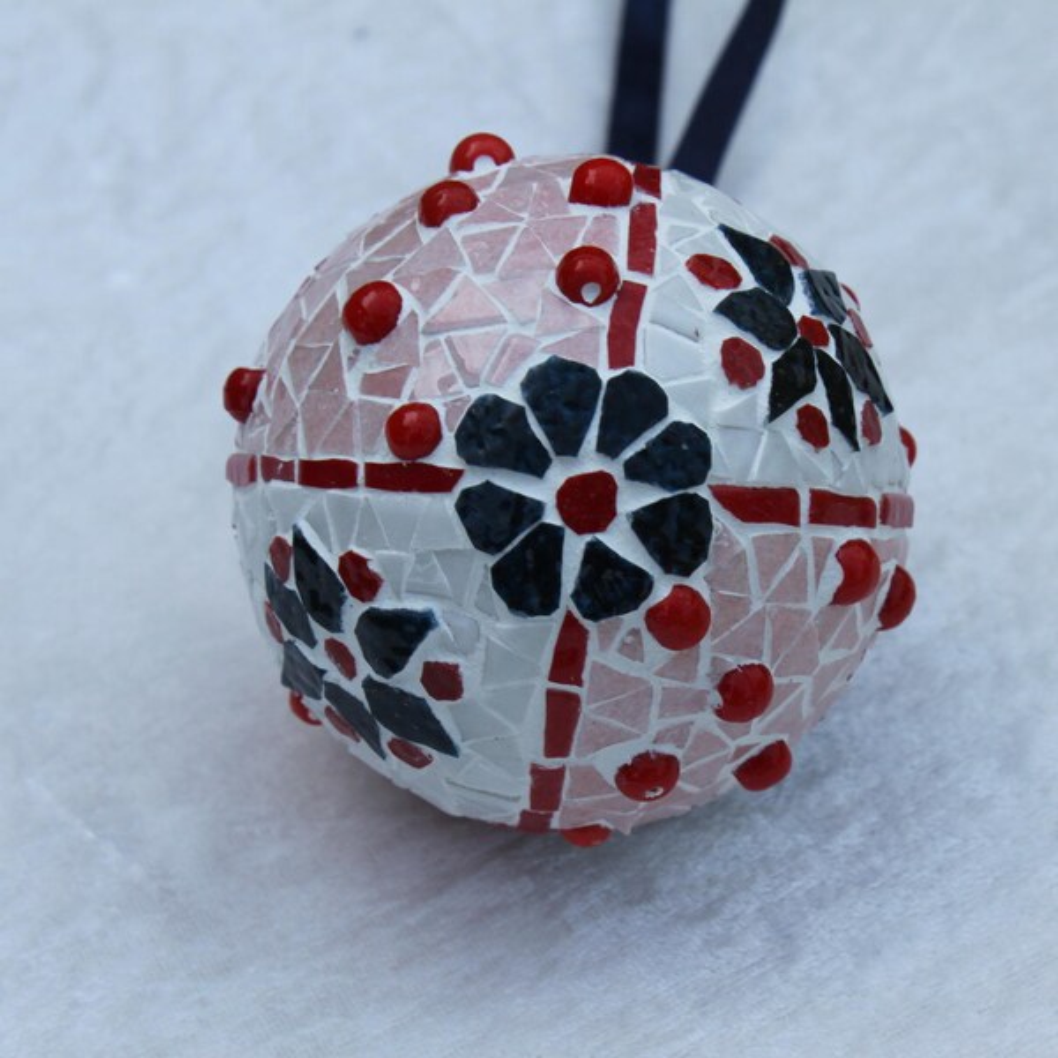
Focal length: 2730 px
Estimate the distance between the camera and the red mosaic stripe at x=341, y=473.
The camera is 335 mm from the red mosaic stripe at x=341, y=473.
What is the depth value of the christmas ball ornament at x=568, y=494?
It's about 323 mm away.
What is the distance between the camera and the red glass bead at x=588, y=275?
I'd say 328 mm.
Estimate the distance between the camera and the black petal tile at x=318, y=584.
Roughly 339 mm.
